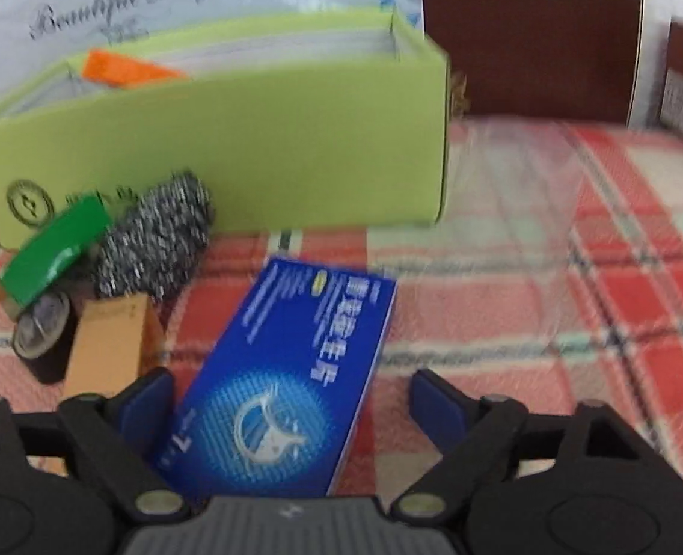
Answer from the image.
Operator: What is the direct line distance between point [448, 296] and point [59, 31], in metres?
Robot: around 0.360 metres
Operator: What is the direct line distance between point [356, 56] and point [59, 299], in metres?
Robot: around 0.259 metres
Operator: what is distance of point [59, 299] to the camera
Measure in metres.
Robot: around 0.172 metres
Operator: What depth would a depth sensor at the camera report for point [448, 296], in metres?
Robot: around 0.195 metres
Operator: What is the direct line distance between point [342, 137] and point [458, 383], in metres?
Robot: around 0.115 metres
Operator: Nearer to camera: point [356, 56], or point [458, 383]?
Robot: point [458, 383]
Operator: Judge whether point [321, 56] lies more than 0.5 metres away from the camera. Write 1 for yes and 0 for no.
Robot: 0
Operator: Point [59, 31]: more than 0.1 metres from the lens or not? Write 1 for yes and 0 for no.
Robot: 1
